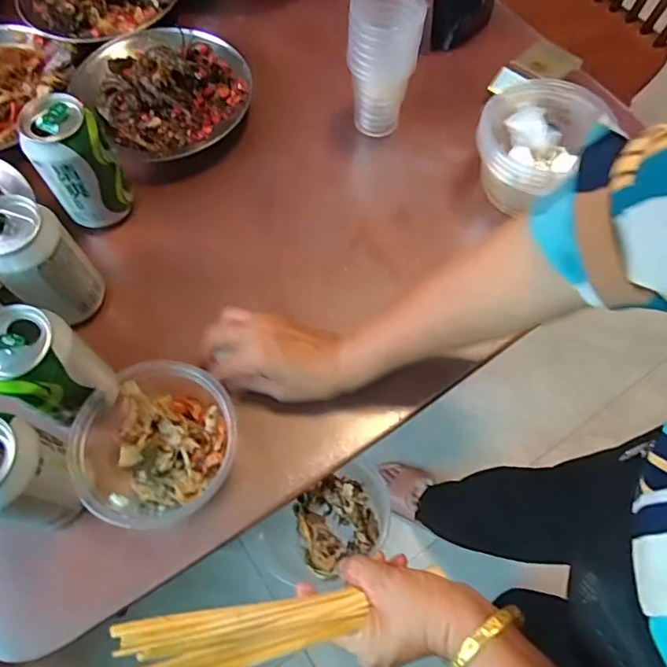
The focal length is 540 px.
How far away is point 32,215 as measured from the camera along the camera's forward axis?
40.8 cm

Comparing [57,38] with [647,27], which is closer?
[57,38]

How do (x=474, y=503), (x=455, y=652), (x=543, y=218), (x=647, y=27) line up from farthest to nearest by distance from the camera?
(x=647, y=27) → (x=474, y=503) → (x=455, y=652) → (x=543, y=218)

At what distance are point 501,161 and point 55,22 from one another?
525mm

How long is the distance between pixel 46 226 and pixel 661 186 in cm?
40.9

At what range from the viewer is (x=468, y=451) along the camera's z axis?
46.40 inches

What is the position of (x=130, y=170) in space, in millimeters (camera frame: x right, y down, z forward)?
(-209, -168, 551)

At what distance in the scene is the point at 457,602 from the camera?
357 mm

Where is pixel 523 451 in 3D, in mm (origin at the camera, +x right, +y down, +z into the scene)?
(422, 263, 1189)

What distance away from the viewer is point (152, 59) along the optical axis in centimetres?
57.6

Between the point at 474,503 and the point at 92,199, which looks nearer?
the point at 92,199

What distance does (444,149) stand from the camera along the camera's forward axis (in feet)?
1.901

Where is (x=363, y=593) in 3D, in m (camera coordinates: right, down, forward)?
(0.022, 0.188, 0.387)

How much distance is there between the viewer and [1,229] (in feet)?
1.308

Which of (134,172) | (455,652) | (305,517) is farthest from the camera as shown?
(134,172)

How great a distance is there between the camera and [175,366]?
40.5cm

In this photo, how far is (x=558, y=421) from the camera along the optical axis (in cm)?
118.0

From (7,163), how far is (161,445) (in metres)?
0.341

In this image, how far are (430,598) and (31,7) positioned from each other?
75.6 cm

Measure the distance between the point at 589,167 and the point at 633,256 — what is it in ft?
0.202

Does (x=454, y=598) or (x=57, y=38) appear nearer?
(x=454, y=598)

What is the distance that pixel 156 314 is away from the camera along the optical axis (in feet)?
1.798

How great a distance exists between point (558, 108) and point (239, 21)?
0.389 m
